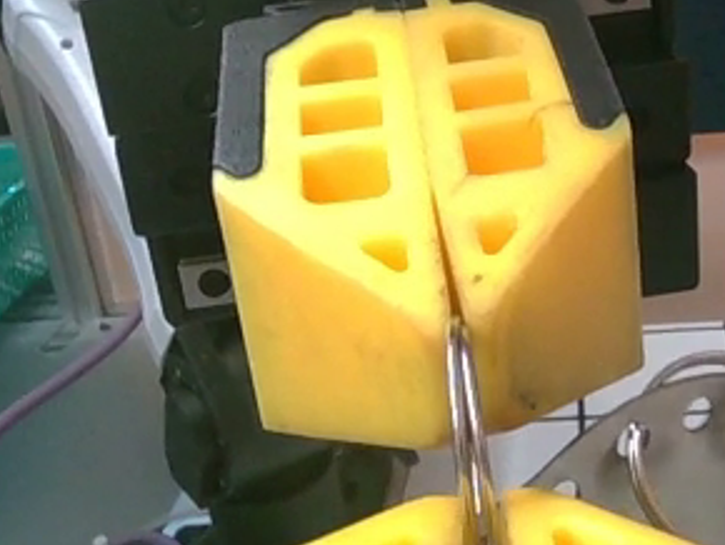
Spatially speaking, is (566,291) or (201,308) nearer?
(566,291)

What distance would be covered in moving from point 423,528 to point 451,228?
3.4cm

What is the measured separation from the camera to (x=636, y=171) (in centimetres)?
17.1

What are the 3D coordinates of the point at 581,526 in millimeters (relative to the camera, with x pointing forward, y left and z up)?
(82, -18, -21)

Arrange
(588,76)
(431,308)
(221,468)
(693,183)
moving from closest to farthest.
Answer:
1. (431,308)
2. (588,76)
3. (693,183)
4. (221,468)

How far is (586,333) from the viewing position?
0.360 feet

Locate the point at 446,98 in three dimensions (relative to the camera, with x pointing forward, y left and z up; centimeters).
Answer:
(12.2, -1.1, 2.2)

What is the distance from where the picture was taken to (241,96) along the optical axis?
129 millimetres

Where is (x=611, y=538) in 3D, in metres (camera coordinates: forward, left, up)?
(0.080, -0.020, -0.021)

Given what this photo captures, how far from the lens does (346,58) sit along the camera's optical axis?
13.5 centimetres

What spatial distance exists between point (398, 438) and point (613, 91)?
50 mm

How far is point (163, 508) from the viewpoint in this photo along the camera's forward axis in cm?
57.6

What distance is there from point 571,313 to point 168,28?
87 mm

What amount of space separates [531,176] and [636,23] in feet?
0.247

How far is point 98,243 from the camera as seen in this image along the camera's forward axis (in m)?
0.800

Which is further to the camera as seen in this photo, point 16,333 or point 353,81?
point 16,333

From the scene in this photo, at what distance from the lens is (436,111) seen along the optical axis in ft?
0.394

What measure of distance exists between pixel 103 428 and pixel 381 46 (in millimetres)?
572

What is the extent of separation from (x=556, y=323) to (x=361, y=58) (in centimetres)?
5.0

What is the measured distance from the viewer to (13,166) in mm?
920

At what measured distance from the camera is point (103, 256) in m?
0.804

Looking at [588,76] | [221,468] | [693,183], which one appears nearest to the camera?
[588,76]

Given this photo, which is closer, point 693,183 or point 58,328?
point 693,183
